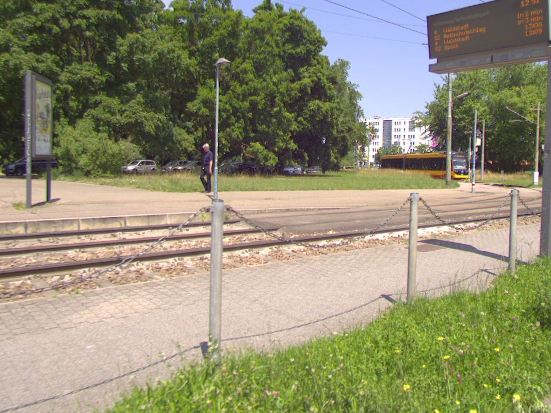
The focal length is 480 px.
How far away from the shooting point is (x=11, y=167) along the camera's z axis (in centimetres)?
3750

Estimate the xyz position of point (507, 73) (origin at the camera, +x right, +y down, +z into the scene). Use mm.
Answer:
(36241, -19977, 73832)

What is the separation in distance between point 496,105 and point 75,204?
241ft

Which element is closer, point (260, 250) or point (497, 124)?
point (260, 250)

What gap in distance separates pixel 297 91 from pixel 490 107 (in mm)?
40909

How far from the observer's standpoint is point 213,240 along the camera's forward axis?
9.29 meters

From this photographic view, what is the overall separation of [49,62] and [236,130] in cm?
1221

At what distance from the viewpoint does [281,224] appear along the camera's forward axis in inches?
433

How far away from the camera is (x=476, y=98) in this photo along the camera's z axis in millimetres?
74496

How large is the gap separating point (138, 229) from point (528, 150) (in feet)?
252

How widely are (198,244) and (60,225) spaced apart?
3.06m

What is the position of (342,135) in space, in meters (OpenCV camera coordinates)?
(7.46, -7.69, 53.26)

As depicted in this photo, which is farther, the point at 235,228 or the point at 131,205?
the point at 131,205

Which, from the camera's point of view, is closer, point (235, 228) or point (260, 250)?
point (260, 250)

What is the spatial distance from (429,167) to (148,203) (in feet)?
179

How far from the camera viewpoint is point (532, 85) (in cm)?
7039

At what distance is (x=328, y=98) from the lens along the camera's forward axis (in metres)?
47.9

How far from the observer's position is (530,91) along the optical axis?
67.4 metres

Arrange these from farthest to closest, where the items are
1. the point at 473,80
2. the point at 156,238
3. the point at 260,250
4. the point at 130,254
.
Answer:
the point at 473,80 > the point at 156,238 > the point at 260,250 > the point at 130,254

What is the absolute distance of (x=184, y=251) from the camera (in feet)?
24.3

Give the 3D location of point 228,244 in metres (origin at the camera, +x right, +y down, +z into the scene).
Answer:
(-0.85, 0.65, 8.74)

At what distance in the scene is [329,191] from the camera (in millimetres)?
21473

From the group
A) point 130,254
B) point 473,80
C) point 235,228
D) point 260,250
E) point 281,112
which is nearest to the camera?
point 130,254
